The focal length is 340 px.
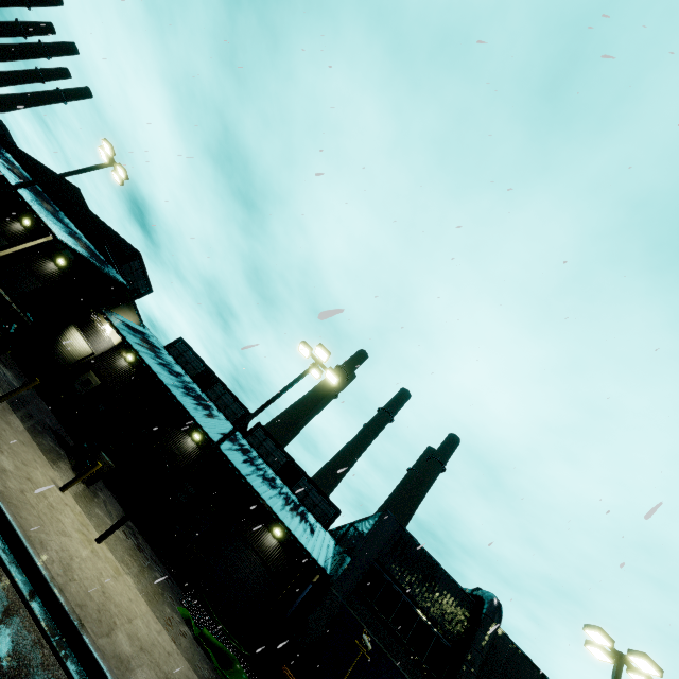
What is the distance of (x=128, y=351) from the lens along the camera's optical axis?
2931 centimetres

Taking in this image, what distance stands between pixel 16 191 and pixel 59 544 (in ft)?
74.3

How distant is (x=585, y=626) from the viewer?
1260 centimetres

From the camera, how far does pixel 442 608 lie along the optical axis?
1845cm

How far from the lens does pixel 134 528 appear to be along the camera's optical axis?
57.5ft

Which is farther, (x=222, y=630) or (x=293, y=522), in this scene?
(x=293, y=522)

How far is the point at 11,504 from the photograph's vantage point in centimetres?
723

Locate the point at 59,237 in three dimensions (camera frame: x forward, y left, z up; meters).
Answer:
(19.98, 16.46, 6.03)

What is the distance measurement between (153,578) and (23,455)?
767cm

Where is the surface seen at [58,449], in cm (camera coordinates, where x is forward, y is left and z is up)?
(1522, 1258, -492)

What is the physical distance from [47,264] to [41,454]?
20078 mm

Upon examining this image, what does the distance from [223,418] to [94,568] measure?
19.2 m

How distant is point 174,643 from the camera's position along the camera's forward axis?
10727 mm

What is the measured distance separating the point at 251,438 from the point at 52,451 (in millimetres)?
17956

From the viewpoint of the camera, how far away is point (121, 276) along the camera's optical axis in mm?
26188

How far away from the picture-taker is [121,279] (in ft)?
83.9

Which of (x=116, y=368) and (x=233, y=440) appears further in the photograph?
(x=116, y=368)

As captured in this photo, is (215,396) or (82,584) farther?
(215,396)

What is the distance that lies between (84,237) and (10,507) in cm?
2705

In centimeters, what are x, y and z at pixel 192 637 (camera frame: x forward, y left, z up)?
(1302, 564, -1142)

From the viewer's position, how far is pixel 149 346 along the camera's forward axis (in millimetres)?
26891

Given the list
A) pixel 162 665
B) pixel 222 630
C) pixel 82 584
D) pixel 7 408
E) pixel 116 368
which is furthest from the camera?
pixel 116 368

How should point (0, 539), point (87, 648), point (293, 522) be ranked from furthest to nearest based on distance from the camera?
1. point (293, 522)
2. point (0, 539)
3. point (87, 648)
